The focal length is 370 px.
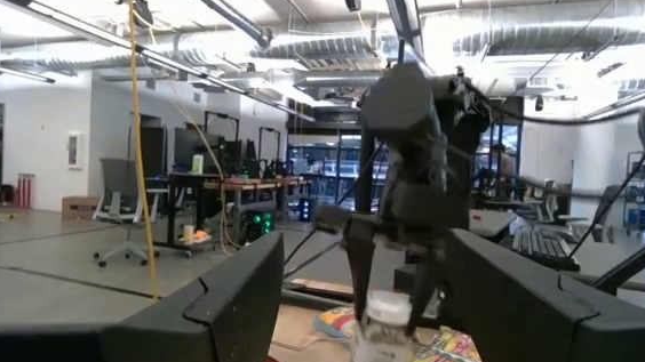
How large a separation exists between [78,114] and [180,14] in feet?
8.558

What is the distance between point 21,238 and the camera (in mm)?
4438

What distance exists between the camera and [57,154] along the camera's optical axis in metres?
5.764

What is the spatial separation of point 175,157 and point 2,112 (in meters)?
3.859

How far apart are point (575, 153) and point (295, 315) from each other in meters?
5.339

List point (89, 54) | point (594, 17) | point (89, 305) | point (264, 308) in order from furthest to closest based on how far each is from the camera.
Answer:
point (89, 54) → point (594, 17) → point (89, 305) → point (264, 308)

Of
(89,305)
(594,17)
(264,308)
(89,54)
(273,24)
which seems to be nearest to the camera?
(264,308)

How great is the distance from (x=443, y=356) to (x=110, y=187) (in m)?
3.902

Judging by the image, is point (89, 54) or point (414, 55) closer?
point (414, 55)

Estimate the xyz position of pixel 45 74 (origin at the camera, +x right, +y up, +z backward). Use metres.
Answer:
(-4.295, 1.646, -5.719)

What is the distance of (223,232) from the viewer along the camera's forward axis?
4.500 metres

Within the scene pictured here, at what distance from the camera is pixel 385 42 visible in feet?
13.959

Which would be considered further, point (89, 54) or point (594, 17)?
point (89, 54)

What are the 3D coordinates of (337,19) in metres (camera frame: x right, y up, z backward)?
(0.180, 1.892, -4.316)

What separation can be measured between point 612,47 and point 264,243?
4.859 meters

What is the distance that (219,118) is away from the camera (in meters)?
5.425

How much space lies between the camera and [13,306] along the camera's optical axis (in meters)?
2.657

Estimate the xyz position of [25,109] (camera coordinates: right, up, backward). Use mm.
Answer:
(-4683, 1137, -5836)

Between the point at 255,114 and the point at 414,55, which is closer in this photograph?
the point at 414,55

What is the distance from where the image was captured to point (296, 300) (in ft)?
2.518

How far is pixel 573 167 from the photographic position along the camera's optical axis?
4.785 metres

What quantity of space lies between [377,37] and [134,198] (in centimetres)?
311.8

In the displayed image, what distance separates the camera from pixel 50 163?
578.0cm
